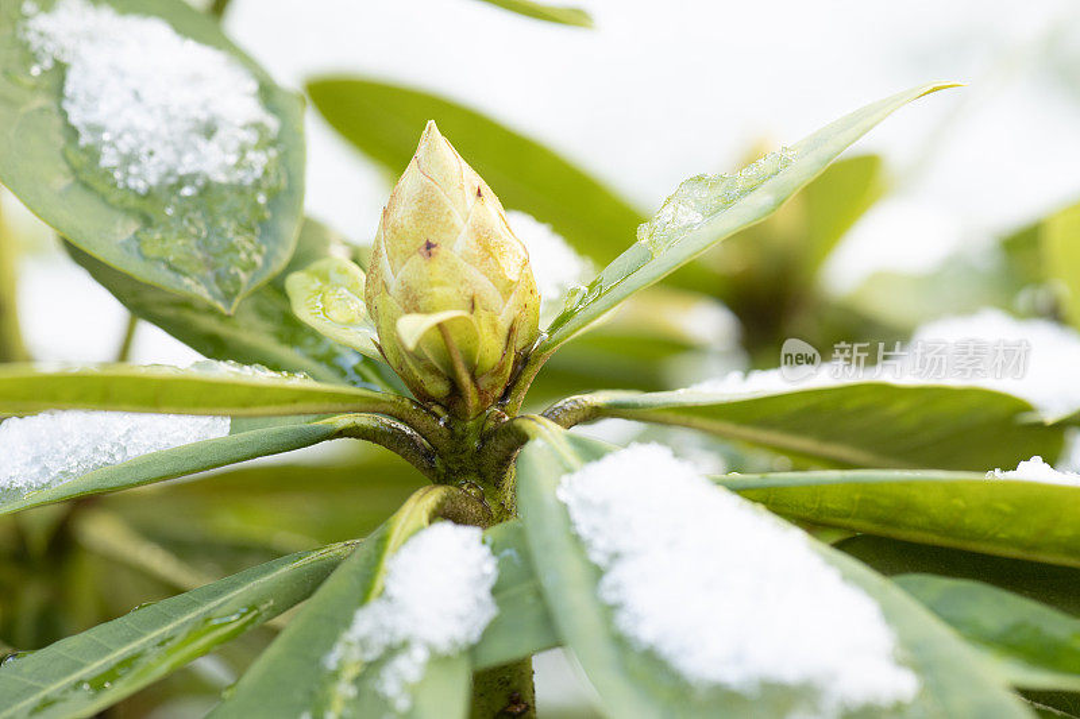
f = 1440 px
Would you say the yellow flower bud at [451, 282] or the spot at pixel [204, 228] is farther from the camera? the spot at pixel [204, 228]
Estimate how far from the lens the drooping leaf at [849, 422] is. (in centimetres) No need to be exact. ~18 cm
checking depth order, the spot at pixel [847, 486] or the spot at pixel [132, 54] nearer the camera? the spot at pixel [847, 486]
